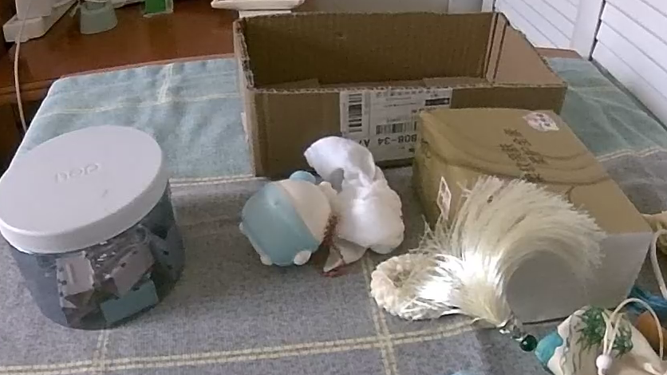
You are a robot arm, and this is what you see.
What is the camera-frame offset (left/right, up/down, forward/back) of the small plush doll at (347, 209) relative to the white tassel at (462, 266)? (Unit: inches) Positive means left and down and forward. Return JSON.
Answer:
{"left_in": 2.2, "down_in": -1.3, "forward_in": 2.3}
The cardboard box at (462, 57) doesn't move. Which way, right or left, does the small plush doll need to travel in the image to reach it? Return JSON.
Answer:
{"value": "right"}
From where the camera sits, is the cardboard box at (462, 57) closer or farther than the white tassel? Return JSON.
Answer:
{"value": "farther"}
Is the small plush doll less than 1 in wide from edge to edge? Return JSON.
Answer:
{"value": false}
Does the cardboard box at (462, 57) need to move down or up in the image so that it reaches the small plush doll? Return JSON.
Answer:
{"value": "down"}
